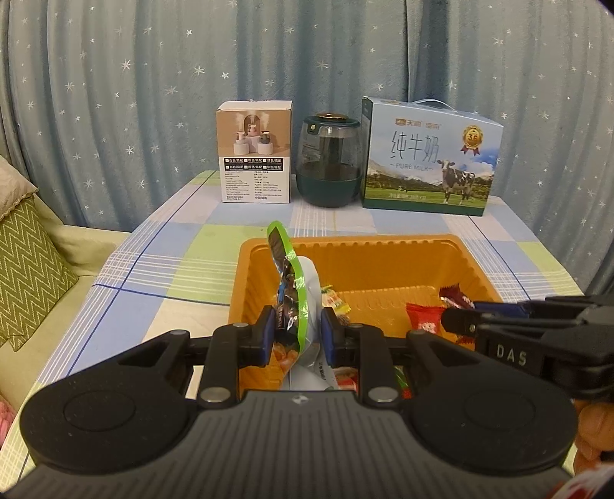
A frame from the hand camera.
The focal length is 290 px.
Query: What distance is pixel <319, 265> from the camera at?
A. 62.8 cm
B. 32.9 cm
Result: B. 32.9 cm
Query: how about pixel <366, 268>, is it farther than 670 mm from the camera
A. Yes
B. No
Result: B. No
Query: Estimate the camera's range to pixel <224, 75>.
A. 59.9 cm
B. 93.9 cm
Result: A. 59.9 cm
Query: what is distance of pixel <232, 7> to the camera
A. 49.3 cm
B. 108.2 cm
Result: A. 49.3 cm
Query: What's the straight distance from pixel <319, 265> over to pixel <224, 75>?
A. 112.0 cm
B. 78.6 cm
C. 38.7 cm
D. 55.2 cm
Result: D. 55.2 cm
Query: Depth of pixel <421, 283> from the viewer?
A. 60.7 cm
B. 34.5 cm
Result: B. 34.5 cm
